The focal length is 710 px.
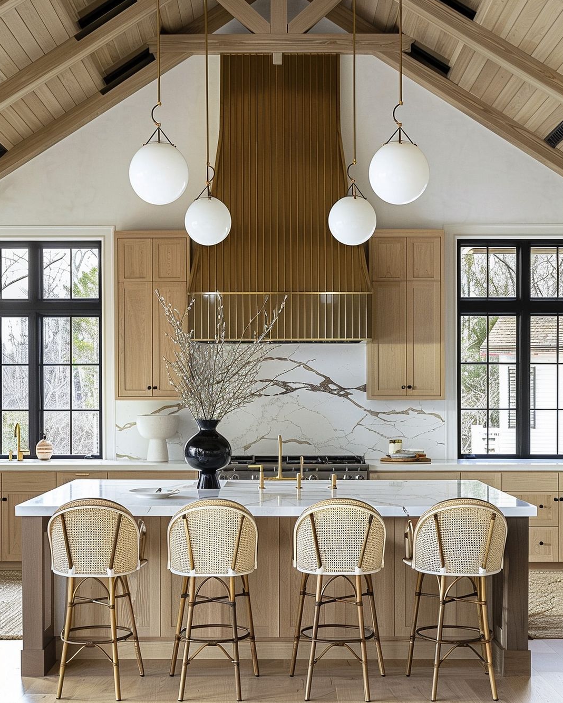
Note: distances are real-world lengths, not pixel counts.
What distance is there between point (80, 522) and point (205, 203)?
166 cm

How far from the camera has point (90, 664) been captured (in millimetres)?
3671

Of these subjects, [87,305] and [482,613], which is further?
[87,305]

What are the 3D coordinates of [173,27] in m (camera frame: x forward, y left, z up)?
(5.65, 0.86, 2.58)

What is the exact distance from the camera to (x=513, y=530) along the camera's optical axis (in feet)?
11.6

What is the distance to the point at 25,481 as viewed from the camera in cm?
545

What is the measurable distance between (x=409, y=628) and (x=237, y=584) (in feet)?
3.03

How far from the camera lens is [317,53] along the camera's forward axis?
5.60 meters

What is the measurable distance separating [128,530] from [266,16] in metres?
4.52

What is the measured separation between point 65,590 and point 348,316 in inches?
113

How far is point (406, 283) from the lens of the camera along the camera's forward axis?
567 cm

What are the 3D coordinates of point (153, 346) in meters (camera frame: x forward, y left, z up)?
(5.62, 1.02, 0.04)

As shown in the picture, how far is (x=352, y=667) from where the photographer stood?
3626mm

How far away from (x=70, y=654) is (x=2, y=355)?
10.2ft

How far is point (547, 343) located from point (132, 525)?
426 cm

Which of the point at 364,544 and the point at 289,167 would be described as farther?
the point at 289,167

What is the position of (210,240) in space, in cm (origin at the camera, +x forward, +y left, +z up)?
(364, 37, 57)

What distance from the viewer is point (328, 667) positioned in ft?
11.9

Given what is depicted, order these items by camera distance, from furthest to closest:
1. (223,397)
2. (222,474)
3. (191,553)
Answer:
(222,474)
(223,397)
(191,553)

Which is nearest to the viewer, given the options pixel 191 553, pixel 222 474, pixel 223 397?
pixel 191 553

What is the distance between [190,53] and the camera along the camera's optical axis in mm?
5602

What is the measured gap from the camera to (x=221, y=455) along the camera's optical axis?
12.5 feet

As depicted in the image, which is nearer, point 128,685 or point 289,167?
point 128,685
